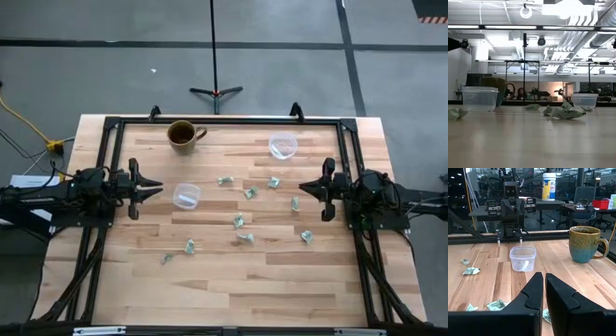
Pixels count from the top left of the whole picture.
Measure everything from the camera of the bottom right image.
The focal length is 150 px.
How far must I translate sideways so my jaws align with the sachet at (525, 265)? left: 29 mm
Find the distance between the sachet at (525, 265) and the camera. 462 mm
